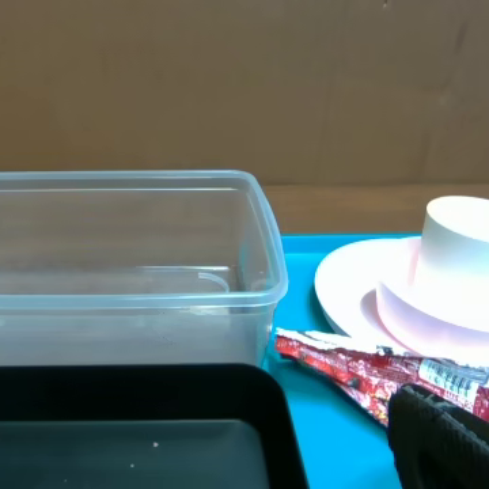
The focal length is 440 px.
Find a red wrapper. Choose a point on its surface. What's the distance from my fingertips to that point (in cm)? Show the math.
Where the fingertips would meet: at (176, 402), depth ≈ 9.5 cm
Red wrapper: at (367, 368), depth ≈ 28.1 cm
Ahead = object depth − fingertip depth = 28.1 − 9.5 = 18.6 cm
Right of the fingertips ≈ 12.0 cm
Down from the fingertips ≈ 4.5 cm
Straight-line distance = √(ahead² + right² + down²) = √(18.6² + 12.0² + 4.5²) = 22.6 cm
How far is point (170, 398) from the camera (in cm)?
27.2
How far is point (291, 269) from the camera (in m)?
0.43
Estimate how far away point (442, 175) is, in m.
0.60
